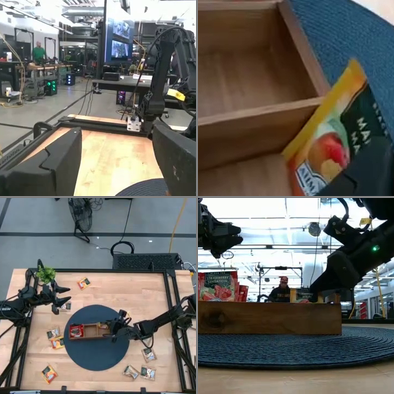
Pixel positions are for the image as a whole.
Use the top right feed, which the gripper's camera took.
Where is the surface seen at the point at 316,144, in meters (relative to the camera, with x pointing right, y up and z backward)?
(0.010, -0.021, -0.146)

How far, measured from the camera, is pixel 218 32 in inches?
7.93

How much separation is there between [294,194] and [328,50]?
0.398 feet

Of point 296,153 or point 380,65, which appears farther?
point 380,65

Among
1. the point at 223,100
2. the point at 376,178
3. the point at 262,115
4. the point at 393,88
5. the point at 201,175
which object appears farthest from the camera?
the point at 393,88

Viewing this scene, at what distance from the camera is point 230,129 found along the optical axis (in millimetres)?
146

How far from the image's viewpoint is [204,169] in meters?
0.168

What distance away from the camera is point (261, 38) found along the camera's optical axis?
21.2 cm

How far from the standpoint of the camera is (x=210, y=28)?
7.78 inches

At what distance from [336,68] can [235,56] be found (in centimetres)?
7.0

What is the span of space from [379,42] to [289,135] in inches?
5.33

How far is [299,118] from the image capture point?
156mm

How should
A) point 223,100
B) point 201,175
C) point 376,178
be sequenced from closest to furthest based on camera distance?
1. point 376,178
2. point 201,175
3. point 223,100

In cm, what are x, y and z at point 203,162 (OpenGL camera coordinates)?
(-4.1, -3.0, -16.2)

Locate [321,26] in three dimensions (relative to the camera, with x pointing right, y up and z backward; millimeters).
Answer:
(22, 58, -262)

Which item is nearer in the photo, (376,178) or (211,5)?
(376,178)

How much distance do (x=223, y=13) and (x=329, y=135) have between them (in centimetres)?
9.9

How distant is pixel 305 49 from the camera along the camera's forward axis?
17.4 cm

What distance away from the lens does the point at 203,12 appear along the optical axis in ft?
0.615

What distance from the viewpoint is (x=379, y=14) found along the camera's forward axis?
0.292 meters

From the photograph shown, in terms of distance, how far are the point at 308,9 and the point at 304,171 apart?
0.161m

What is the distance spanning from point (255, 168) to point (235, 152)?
15mm

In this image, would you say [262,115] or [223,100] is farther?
[223,100]
